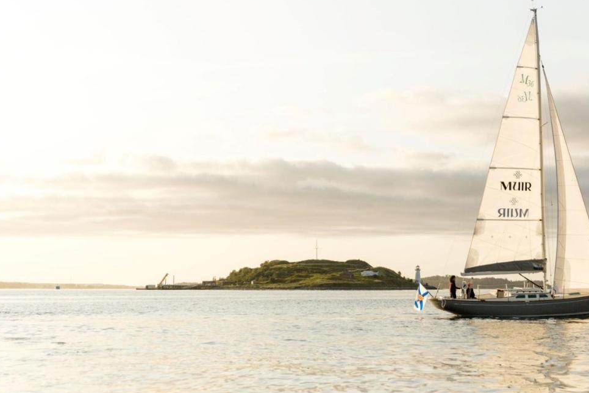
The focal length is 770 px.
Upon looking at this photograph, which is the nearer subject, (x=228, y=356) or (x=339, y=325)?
(x=228, y=356)

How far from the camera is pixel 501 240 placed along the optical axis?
6687 cm

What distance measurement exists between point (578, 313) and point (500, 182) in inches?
544

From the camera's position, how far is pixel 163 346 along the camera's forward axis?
4722cm

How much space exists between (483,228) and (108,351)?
36.2m

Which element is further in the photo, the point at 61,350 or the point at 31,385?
the point at 61,350

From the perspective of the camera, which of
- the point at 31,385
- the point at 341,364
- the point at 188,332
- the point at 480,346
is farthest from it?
the point at 188,332

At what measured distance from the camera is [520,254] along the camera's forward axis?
67077mm

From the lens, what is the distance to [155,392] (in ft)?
88.4

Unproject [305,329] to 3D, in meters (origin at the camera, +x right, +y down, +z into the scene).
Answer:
(0.96, 11.23, 64.62)

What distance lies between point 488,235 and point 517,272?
4245 mm

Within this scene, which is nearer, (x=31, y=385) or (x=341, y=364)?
(x=31, y=385)

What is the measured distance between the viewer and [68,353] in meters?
43.2

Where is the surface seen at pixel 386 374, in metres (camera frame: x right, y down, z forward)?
(3.76, 7.23, 31.08)

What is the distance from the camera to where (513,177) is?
66.9 m

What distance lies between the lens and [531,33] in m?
68.2

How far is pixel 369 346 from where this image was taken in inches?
1790

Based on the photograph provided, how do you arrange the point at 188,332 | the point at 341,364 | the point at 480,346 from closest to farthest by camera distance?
the point at 341,364 → the point at 480,346 → the point at 188,332

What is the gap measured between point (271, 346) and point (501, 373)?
1857 cm

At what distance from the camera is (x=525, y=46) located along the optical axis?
68.1 m

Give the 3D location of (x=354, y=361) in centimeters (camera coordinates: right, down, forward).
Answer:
(287, 786, 3647)

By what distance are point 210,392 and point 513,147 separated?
155 ft

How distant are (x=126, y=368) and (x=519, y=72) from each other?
1832 inches
